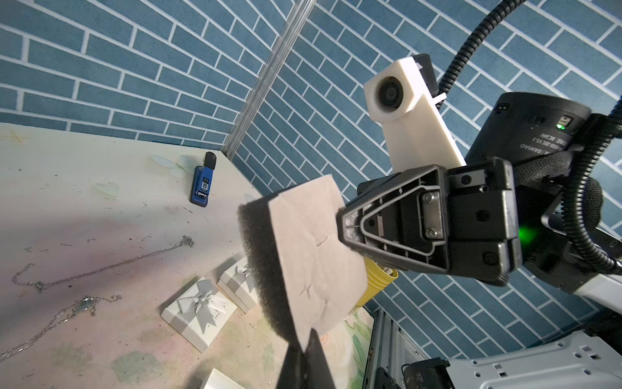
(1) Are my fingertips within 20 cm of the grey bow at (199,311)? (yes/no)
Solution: no
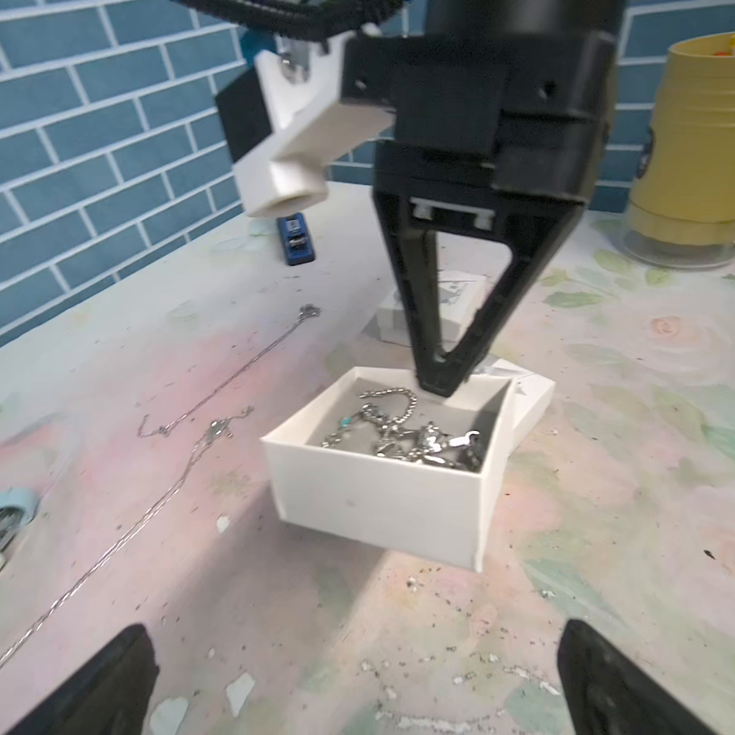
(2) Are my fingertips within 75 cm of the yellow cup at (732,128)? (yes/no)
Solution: yes
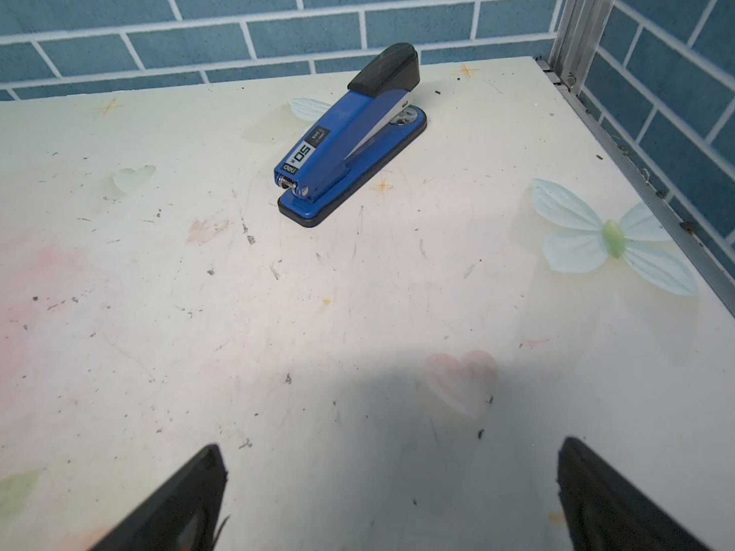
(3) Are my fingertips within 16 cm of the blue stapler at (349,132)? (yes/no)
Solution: no
